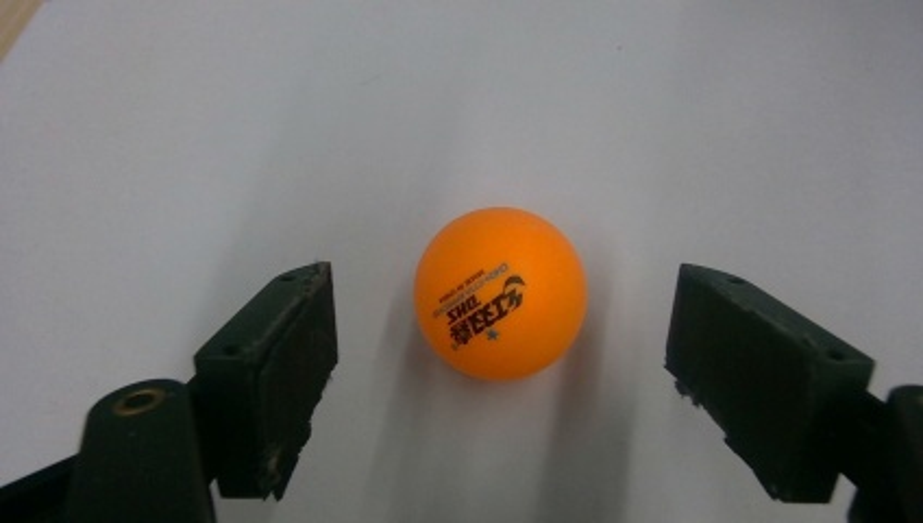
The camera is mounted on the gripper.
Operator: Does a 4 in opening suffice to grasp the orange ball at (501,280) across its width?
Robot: Yes
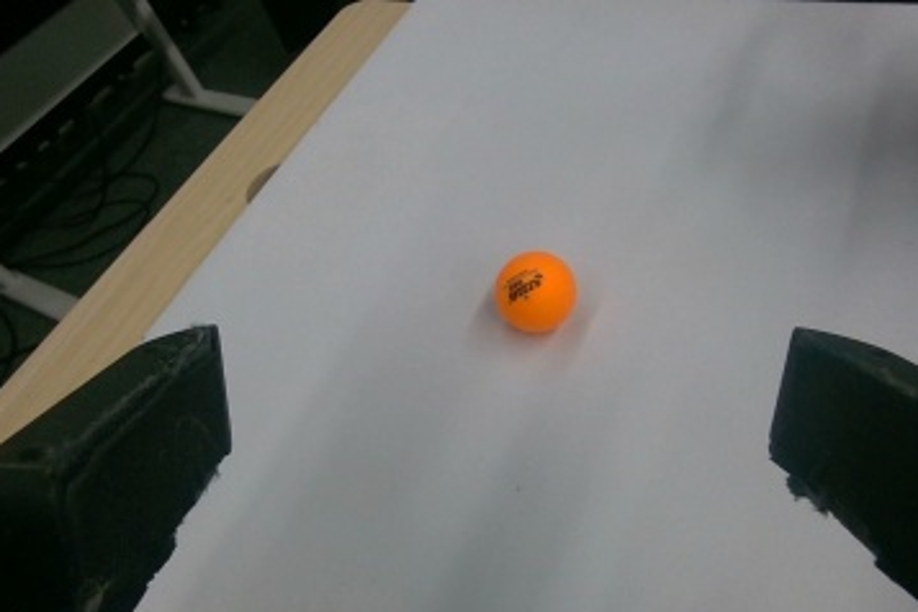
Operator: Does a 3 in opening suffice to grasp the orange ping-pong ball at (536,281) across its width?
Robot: Yes
